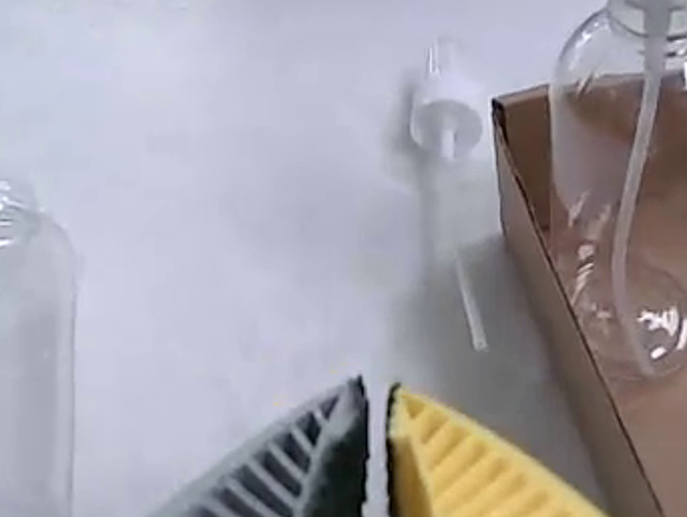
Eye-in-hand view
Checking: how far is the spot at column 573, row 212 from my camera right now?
200 mm
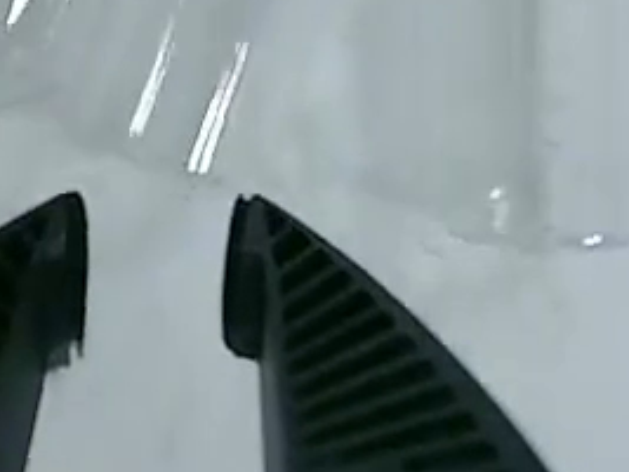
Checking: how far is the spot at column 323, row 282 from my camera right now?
124 mm
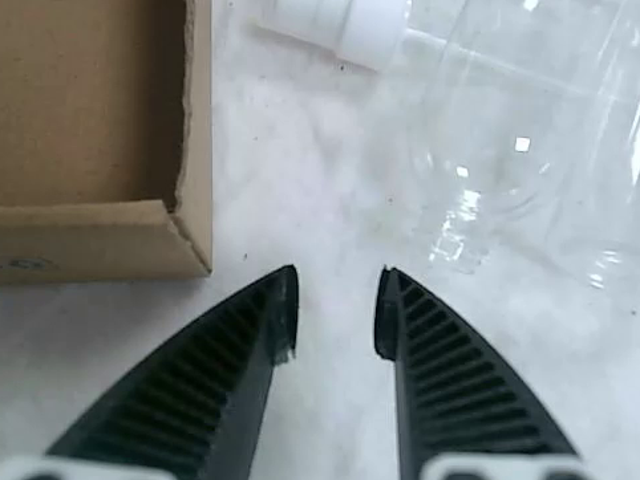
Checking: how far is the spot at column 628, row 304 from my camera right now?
168 mm
